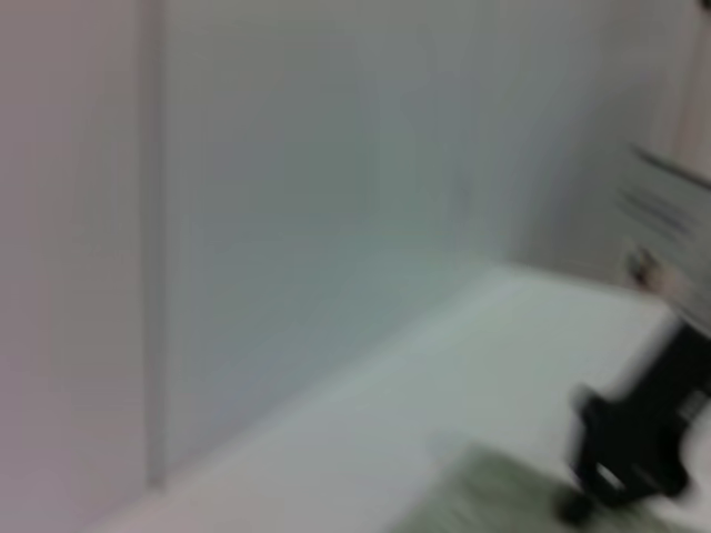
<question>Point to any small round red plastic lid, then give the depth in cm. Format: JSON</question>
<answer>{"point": null, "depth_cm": null}</answer>
<question>Depth of the surface at 568,389 from the viewer? Give it in cm. Roughly is fine. Format: JSON</question>
<answer>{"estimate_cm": 61}</answer>
<question>distance from camera to the surface at 418,66? Give it in cm. Roughly is fine. Format: JSON</question>
<answer>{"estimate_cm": 61}</answer>
<question>At which pixel can you see a pale wall, and how far away, in cm? Format: JSON</question>
<answer>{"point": [312, 201], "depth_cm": 53}</answer>
